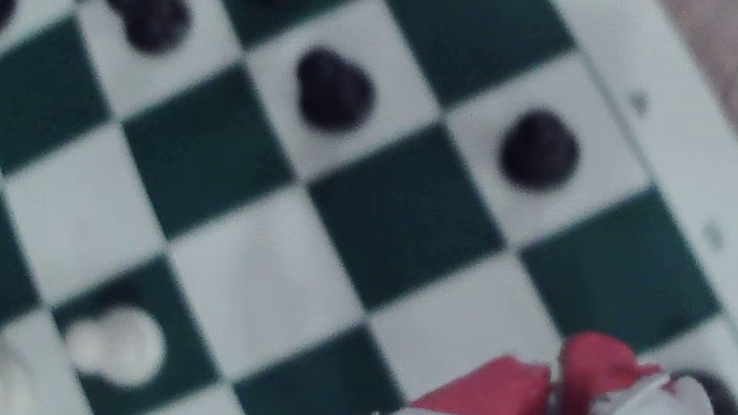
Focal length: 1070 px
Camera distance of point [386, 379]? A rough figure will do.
24 cm
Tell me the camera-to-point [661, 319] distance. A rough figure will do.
23 cm
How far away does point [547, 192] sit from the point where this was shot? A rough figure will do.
24 cm
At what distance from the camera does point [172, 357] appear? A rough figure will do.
24 cm
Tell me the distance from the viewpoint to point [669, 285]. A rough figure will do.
23 cm
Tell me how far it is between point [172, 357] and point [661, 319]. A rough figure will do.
11 cm
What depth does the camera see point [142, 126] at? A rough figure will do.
26 cm
